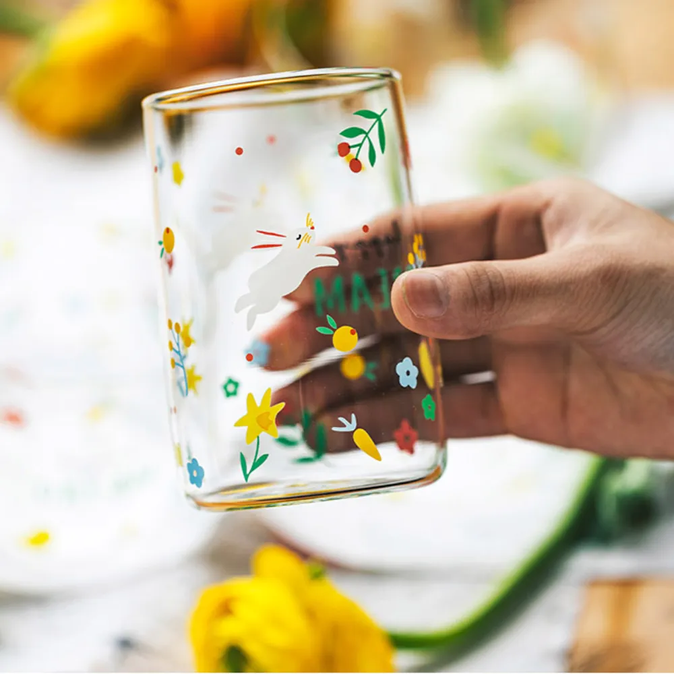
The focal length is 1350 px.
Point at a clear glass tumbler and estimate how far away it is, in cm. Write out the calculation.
Position in the image: (292, 291)
Edges: (268, 75), (309, 500)
Apparent size = √((309 − 268)² + (500 − 75)²) = 427 px
Actual size ≈ 11.2 cm
Depth = focal length × actual size / apparent size = 1350 × 11.2 / 427 = 35.4 cm
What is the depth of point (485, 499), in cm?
50.4
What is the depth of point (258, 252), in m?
0.343
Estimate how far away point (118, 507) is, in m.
0.500
